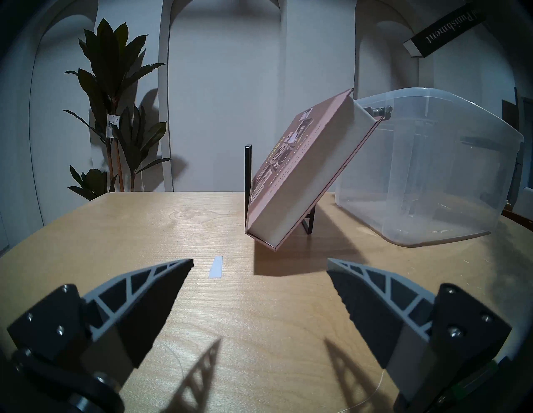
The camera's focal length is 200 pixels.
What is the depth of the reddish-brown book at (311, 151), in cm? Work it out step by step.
Actual span ≈ 16.3 cm
Edges: (248, 234), (353, 99)
Span in pixels = √((353 − 248)² + (234 − 99)²) = 171 px
Distance from the camera = focal length × actual span ÷ span in pixels = 200 × 16.3 ÷ 171 = 19.1 cm
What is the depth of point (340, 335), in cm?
15.7
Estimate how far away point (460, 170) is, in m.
0.252
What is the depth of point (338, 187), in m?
0.470
